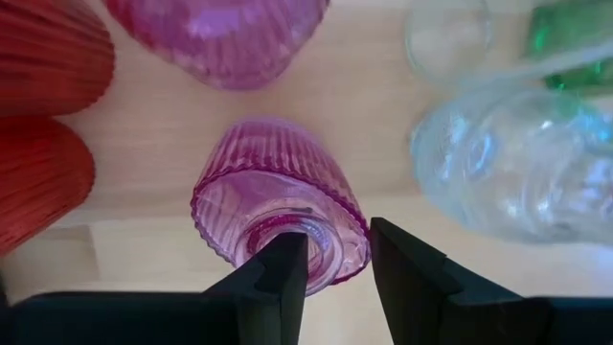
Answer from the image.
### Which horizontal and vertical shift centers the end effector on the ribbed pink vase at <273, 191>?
Left by 0.9 inches; up by 0.6 inches

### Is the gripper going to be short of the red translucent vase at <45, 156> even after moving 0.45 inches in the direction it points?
Yes

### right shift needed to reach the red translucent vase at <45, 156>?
No

